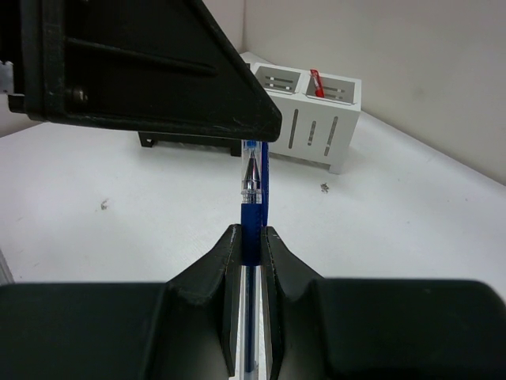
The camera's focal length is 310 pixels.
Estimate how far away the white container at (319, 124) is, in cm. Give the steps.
Real size ≈ 14.3 cm
Opposite edges: (294, 156), (309, 72)
Size in the image = √((309 - 294)² + (156 - 72)²) = 85 px
Depth = focal length × real size / size in the image = 310 × 14.3 / 85 = 52.2 cm
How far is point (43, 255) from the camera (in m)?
0.415
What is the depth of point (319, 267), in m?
0.422
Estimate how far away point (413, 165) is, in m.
0.575
